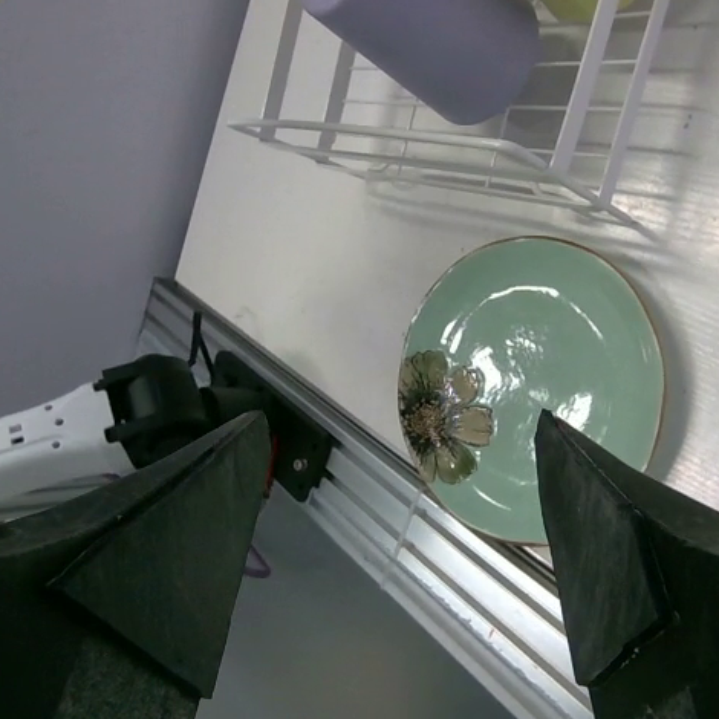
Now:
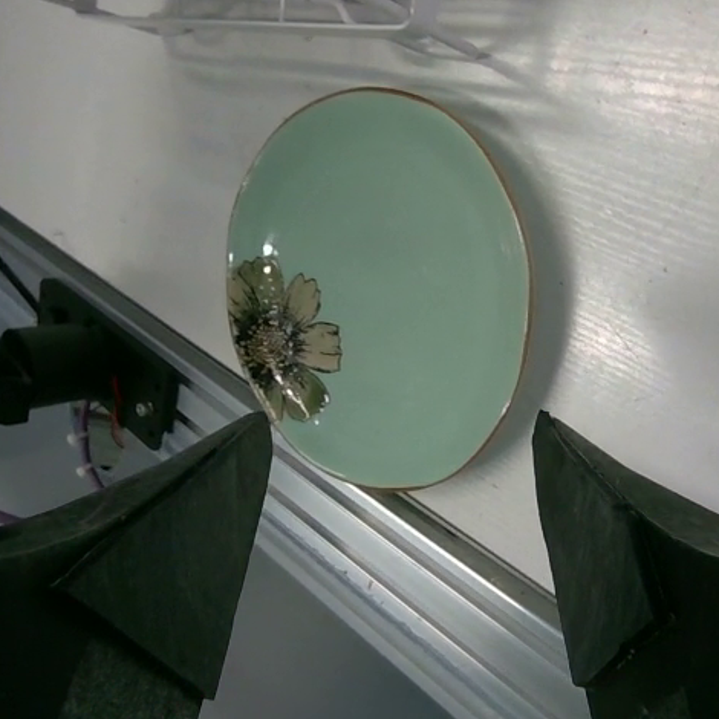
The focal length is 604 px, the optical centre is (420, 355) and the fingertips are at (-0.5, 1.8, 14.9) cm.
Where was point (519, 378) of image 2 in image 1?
[648, 463]
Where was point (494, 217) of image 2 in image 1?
[638, 338]
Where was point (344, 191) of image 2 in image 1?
[512, 308]
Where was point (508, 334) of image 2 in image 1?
[643, 425]
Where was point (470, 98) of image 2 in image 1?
[619, 251]
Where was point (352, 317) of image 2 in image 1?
[504, 404]
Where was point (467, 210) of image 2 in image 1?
[614, 330]
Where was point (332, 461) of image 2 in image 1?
[475, 519]
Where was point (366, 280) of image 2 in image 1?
[521, 376]
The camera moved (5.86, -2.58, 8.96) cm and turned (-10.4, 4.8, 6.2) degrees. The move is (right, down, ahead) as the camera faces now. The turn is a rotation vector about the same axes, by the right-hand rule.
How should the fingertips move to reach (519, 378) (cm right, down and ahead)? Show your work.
Match in image 1: (648, 463)
Lens distortion: small
Corrected for the turn = (648, 463) rotated by (10.4, -4.8, -6.2) degrees = (594, 329)
Shift in x = 594 - 519 = 75 px
Pixels from centre = 594 - 420 = 174 px
Depth = (focal length × move right - pixels from centre × move ahead) / shift = (604 × 5.86 - 174 × 8.96) / 75 = (3539.44 - 1559.04) / 75 = 1980.4 / 75 = 26.4 cm
Right of the camera = (x - centre x) × depth / focal length = (519 - 420) × 26.4 / 604 = 4.3 cm
Down from the camera = (y - centre y) × depth / focal length = (378 - 355) × 26.4 / 604 = 1.0 cm
From the fingertips = (right, down, depth) - fingertips = (4.3, 1.0, 26.4) - (-0.5, 1.8, 14.9) = (4.8, -0.8, 11.5) cm
Between the fingers? no
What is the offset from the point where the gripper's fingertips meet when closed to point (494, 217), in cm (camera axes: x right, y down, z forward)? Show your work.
Match in image 1: (638, 338)
Lens distortion: small
Corrected for the turn = (638, 338) rotated by (10.4, -4.8, -6.2) degrees = (578, 208)
Shift in x = 578 - 494 = 84 px
Pixels from centre = 578 - 420 = 158 px
Depth = (focal length × move right - pixels from centre × move ahead) / shift = (604 × 5.86 - 158 × 8.96) / 84 = (3539.44 - 1415.68) / 84 = 2123.76 / 84 = 25.3 cm
Right of the camera = (x - centre x) × depth / focal length = (494 - 420) × 25.3 / 604 = 3.1 cm
Down from the camera = (y - centre y) × depth / focal length = (217 - 355) × 25.3 / 604 = -5.8 cm
From the fingertips = (right, down, depth) - fingertips = (3.1, -5.8, 25.3) - (-0.5, 1.8, 14.9) = (3.6, -7.6, 10.4) cm
Between the fingers? no
